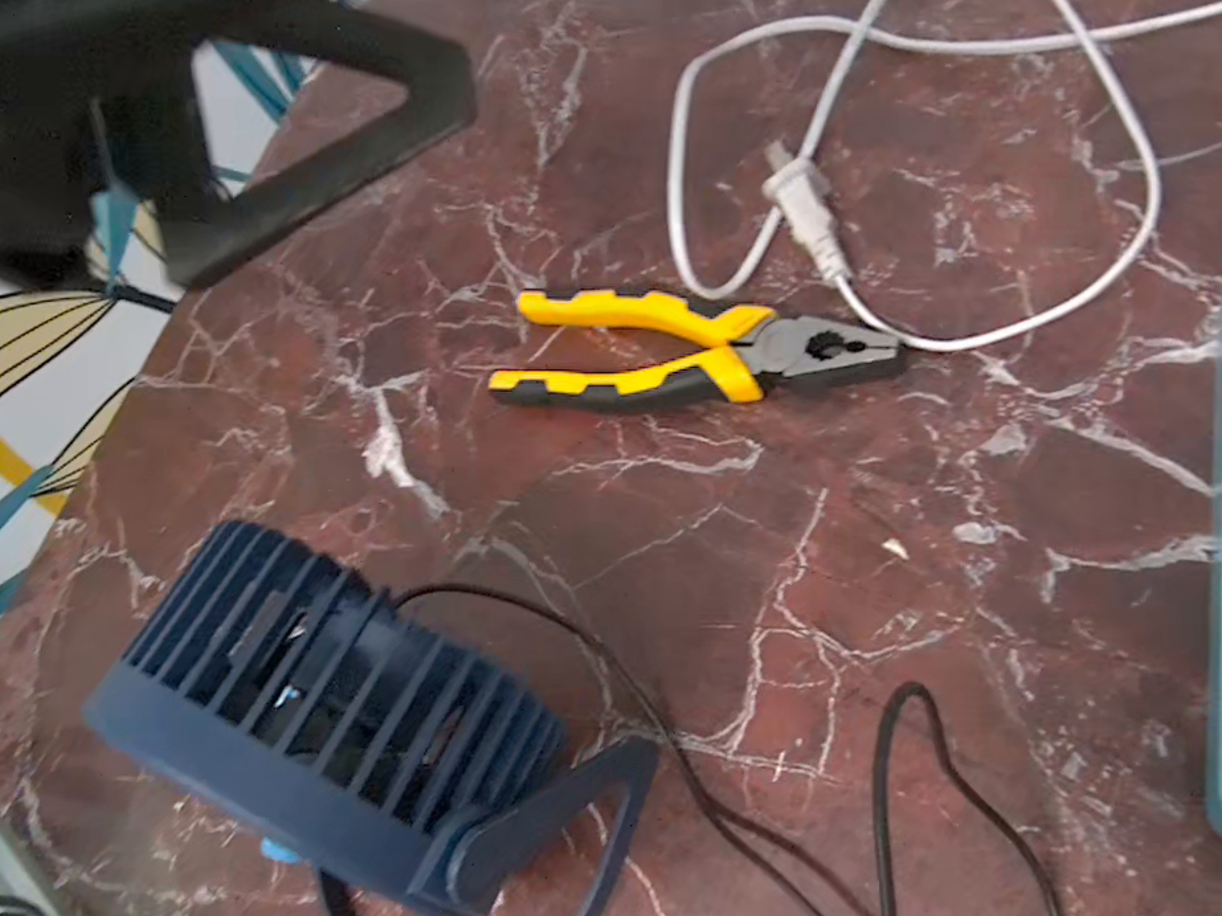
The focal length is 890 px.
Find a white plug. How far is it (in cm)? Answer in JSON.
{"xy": [792, 188], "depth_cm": 34.8}
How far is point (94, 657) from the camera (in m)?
0.48
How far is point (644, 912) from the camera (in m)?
0.30
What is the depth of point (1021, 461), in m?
0.29
